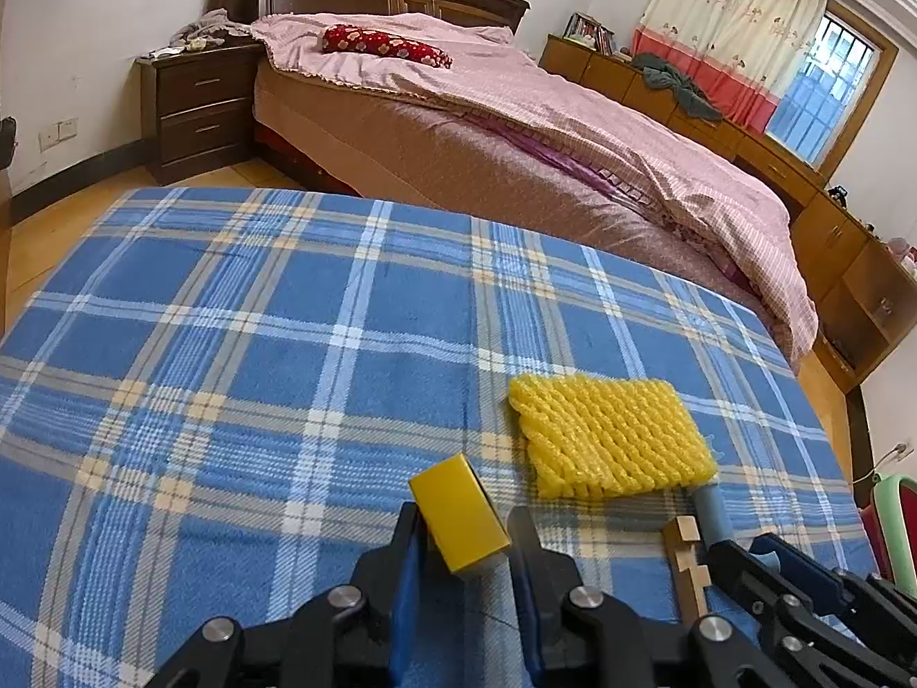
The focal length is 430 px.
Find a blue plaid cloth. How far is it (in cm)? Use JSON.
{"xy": [213, 410], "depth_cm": 13.8}
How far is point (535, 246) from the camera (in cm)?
27.4
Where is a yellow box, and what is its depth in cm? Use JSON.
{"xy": [467, 529], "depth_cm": 10.2}
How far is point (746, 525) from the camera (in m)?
0.176
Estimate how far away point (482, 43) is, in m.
1.597
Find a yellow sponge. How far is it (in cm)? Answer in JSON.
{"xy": [597, 435], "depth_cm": 16.1}
